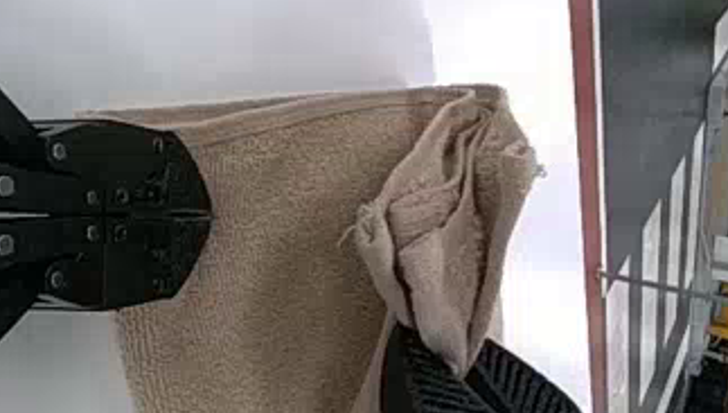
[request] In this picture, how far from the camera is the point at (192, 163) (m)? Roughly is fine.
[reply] 0.17m
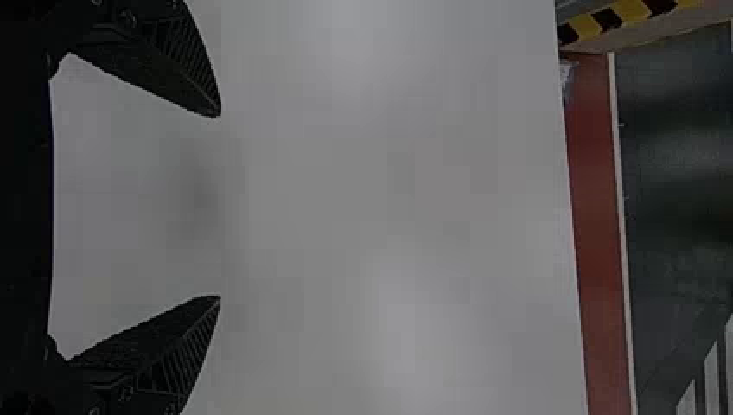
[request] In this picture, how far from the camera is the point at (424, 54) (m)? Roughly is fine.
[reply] 0.33m
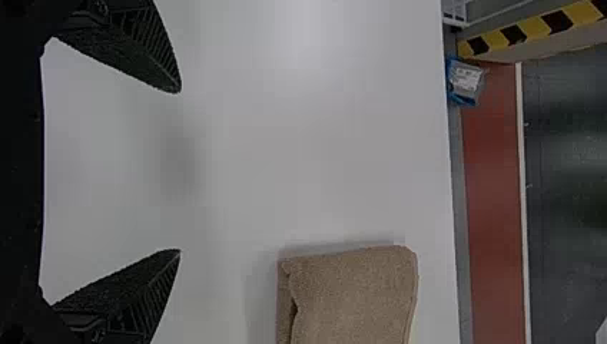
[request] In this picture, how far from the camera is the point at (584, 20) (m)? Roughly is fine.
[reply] 1.46m
